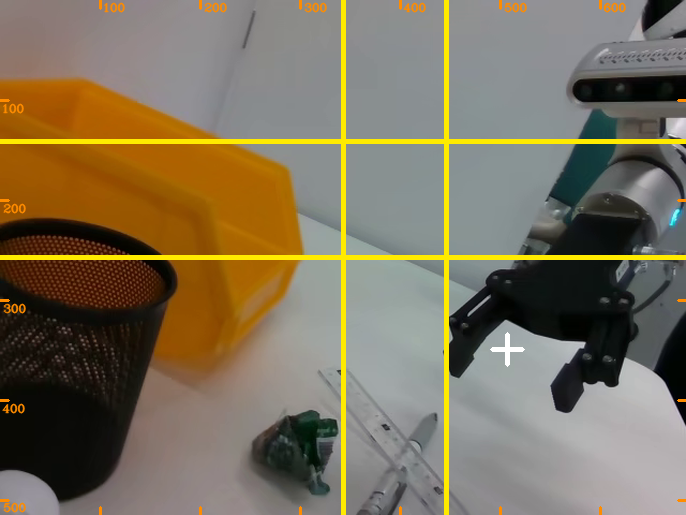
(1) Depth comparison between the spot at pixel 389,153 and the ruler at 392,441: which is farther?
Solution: The spot at pixel 389,153
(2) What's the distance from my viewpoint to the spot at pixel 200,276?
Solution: 15.3 in
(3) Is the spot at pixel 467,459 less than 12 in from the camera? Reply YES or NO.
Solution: NO
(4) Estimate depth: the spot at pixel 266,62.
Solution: 31.2 in
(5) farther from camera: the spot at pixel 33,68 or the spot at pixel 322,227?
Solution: The spot at pixel 322,227
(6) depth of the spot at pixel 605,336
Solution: 15.0 in
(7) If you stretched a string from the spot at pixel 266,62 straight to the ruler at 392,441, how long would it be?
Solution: 20.5 in
